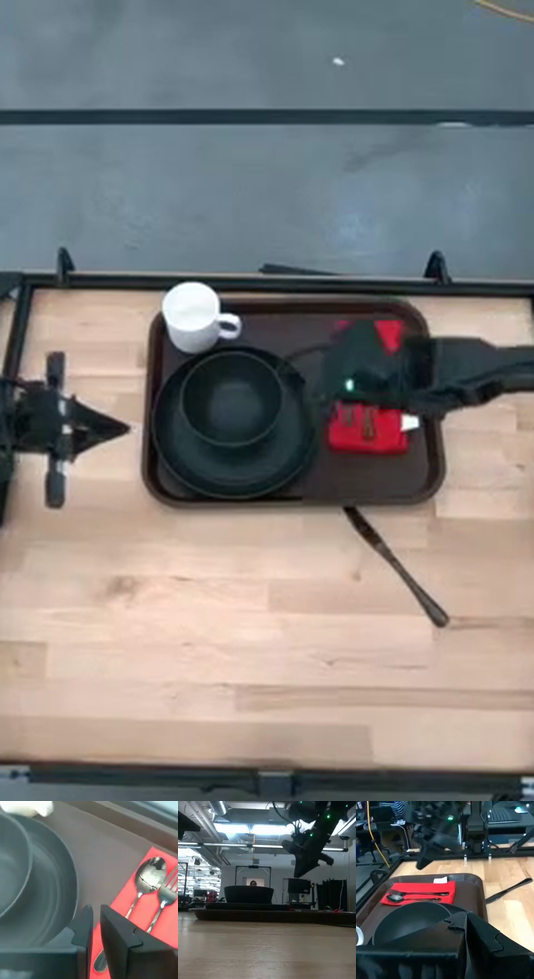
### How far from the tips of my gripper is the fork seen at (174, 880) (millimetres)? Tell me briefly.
Close to 182 mm.

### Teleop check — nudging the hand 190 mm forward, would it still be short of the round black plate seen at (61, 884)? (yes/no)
no

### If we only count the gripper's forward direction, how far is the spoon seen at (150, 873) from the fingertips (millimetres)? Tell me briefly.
About 141 mm, forward only.

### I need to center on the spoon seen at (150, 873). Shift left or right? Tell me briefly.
Looks like right.

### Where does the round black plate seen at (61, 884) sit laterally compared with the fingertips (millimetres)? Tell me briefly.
My estimate is 35 mm to the left.

